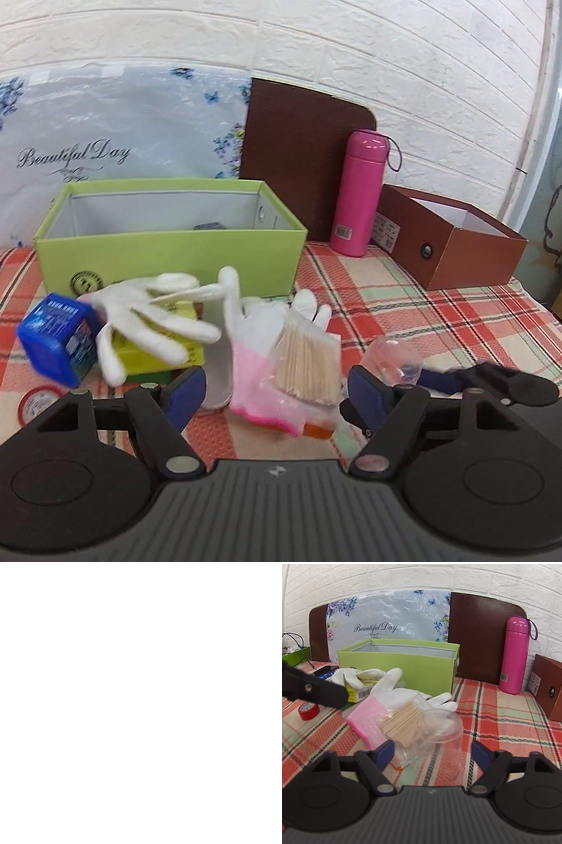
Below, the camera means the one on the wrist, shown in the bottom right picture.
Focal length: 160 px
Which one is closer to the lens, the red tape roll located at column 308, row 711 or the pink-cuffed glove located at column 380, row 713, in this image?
It looks like the pink-cuffed glove is nearer.
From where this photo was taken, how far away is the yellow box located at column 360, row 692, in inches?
It's about 8.9 inches away.
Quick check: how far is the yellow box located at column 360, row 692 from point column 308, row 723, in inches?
About 5.2 inches.
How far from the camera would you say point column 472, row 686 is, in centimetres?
Roughly 37.7 centimetres.
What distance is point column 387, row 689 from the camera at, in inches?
About 9.6 inches.
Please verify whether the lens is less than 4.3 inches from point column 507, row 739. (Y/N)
N
